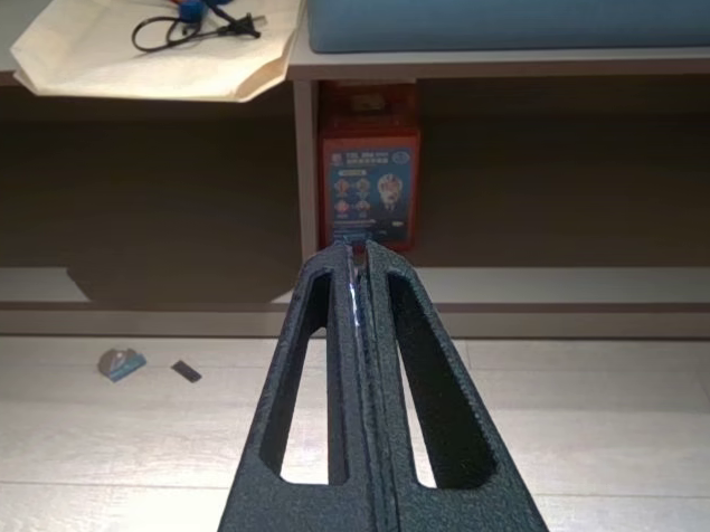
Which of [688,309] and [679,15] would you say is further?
[688,309]

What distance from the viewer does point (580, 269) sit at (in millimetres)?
1063

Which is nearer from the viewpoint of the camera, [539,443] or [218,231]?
[539,443]

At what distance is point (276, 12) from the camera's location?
857 millimetres

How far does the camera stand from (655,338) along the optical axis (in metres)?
1.059

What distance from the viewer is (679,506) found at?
0.868m

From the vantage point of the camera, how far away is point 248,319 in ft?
3.352

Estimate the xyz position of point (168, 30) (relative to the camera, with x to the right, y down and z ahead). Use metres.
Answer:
(-0.214, -0.269, 0.822)

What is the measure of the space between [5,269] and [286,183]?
46.4 centimetres

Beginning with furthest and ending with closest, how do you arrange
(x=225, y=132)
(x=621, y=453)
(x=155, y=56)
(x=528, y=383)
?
(x=225, y=132) → (x=528, y=383) → (x=621, y=453) → (x=155, y=56)

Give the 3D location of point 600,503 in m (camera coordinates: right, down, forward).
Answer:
(0.287, 0.279, 0.866)

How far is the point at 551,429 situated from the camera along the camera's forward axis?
3.099 ft

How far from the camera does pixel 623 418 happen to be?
0.963 metres

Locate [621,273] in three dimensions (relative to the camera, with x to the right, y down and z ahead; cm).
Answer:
(37.2, 1.1, 106.0)

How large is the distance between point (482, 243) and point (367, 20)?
43.4 centimetres

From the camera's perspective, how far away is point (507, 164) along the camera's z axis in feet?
4.119

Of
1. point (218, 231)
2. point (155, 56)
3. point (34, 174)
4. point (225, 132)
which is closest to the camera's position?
point (155, 56)

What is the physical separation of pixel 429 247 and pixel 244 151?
0.395m

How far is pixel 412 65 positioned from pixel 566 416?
49.5 centimetres

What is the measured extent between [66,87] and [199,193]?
1.546 feet

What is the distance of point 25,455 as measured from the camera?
889 mm

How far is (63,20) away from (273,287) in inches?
17.27

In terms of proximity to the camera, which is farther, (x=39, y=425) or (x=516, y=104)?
(x=516, y=104)
